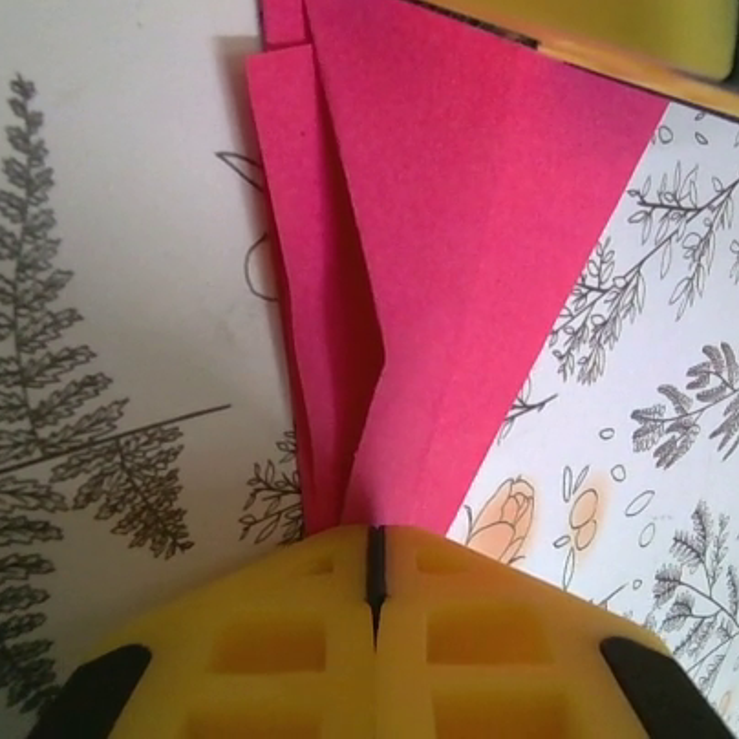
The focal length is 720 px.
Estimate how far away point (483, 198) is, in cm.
9.4
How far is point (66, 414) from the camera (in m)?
0.066
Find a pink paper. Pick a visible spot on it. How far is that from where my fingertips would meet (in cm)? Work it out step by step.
Where the fingertips would meet: pixel (374, 561), depth ≈ 9.4 cm
Pink paper: pixel (337, 350), depth ≈ 8.3 cm
Forward = object depth − fingertip depth = 8.3 − 9.4 = -1.1 cm
Right of the fingertips ≈ -0.5 cm
Down from the fingertips ≈ -2.9 cm
Distance = √(forward² + right² + down²) = √((-1.1)² + (-0.5)² + (-2.9)²) = 3.1 cm
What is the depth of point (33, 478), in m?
0.065
